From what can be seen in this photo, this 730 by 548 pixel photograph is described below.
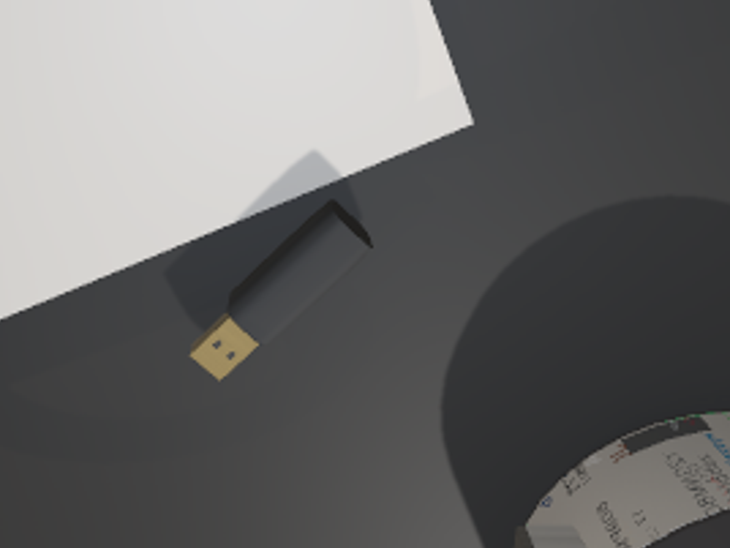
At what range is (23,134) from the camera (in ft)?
0.417

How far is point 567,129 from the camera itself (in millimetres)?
141

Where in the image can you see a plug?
[284, 287]

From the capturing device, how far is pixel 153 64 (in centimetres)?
12.5

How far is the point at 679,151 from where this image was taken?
0.477 feet

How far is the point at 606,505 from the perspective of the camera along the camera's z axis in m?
0.155

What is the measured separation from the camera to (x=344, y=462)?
16.7cm
